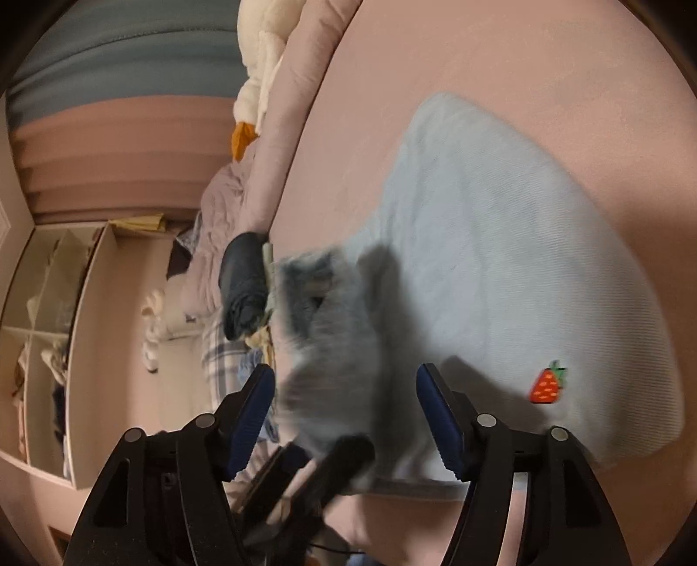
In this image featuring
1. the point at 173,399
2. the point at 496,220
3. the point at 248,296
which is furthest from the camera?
the point at 173,399

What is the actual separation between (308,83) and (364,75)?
0.210 meters

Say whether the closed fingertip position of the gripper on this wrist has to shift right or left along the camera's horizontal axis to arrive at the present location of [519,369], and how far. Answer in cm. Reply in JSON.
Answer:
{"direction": "right", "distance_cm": 8.1}

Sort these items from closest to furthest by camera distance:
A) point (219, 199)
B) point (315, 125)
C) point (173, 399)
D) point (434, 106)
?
point (434, 106)
point (315, 125)
point (173, 399)
point (219, 199)

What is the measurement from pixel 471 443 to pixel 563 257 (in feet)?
0.289

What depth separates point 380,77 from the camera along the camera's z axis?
0.725ft

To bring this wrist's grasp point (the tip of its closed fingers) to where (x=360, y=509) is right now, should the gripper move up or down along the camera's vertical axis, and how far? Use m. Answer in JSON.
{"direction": "down", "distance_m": 0.210}

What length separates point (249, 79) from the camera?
1.947ft

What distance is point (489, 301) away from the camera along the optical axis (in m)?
0.126

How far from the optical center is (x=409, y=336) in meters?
0.179

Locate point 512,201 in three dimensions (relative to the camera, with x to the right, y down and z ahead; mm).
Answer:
(84, -49, 113)

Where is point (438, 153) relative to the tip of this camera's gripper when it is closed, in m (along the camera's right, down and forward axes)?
(0.059, -0.134, 0.027)

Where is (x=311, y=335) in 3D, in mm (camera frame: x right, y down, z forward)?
(-22, 23, 155)

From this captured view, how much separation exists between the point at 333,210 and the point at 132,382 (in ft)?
4.526

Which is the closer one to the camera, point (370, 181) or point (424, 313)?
point (424, 313)

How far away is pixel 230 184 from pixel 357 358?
4.020ft

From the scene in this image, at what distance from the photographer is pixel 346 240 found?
11.10 inches

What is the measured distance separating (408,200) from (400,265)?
49mm

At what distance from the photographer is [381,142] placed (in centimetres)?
22.7

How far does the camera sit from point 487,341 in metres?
0.126

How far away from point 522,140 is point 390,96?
16.8cm

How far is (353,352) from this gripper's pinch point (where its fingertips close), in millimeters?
30

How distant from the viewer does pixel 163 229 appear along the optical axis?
1.317 m

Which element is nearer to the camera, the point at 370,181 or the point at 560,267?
the point at 560,267

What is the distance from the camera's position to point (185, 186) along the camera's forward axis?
4.163 ft

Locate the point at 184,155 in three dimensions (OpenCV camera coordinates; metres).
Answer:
(-0.897, -0.768, 1.104)

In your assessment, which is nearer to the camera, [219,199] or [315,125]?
[315,125]
